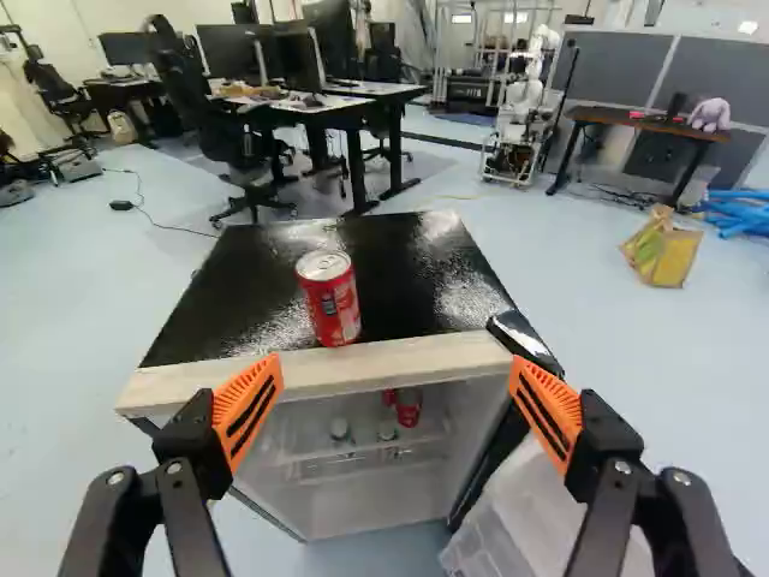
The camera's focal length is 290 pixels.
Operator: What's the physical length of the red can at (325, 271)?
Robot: 11.0 centimetres
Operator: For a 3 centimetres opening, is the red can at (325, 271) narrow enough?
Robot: No
